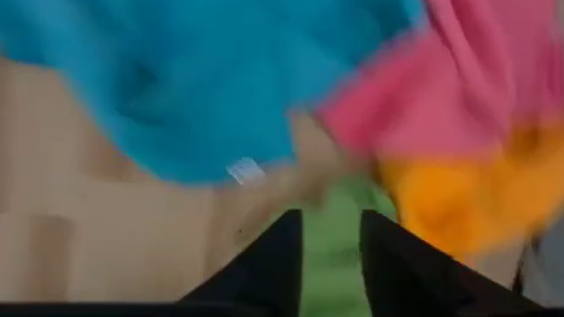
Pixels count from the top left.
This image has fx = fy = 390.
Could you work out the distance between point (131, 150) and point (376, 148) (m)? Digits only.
0.168
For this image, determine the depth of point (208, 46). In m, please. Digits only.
0.247
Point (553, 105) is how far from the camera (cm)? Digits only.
34.1
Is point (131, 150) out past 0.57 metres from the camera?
No
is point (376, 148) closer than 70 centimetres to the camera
Yes
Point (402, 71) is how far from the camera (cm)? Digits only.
27.6
